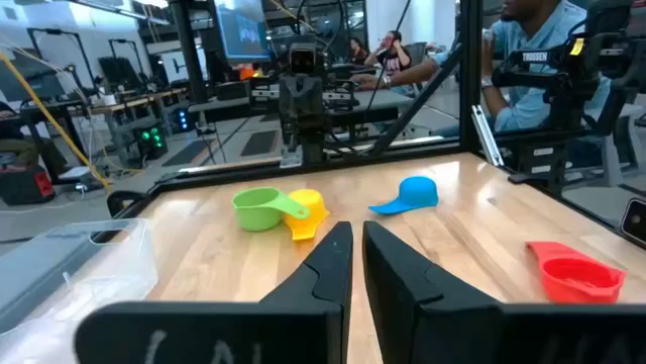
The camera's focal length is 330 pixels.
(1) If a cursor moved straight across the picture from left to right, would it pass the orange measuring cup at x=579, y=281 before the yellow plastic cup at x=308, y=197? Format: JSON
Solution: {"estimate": "no"}
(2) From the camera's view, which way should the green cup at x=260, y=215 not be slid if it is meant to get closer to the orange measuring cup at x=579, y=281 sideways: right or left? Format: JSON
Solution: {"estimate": "left"}
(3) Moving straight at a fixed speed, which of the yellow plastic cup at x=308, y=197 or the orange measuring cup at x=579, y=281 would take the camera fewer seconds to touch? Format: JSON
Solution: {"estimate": "the orange measuring cup"}
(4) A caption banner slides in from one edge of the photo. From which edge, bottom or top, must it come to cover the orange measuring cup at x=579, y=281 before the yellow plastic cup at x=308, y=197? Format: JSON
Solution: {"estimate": "bottom"}
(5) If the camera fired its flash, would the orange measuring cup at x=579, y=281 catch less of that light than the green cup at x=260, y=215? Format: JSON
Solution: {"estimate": "no"}
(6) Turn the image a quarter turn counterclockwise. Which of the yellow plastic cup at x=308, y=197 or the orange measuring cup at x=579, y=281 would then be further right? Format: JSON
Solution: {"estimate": "the orange measuring cup"}
